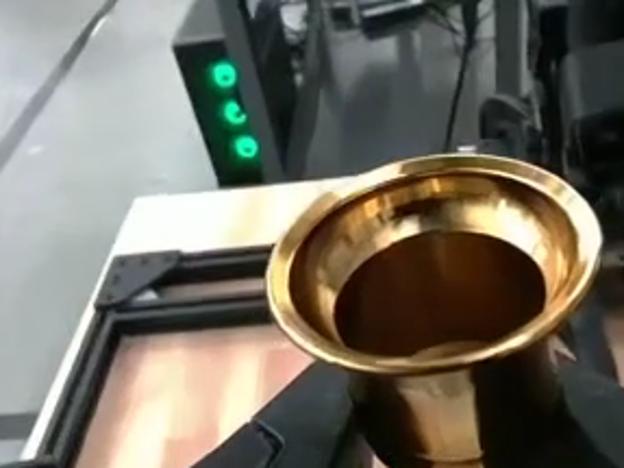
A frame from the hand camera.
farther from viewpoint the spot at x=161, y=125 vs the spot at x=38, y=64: The spot at x=38, y=64.
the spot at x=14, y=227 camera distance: 2.4 meters.
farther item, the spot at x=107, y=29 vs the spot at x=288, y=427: The spot at x=107, y=29.
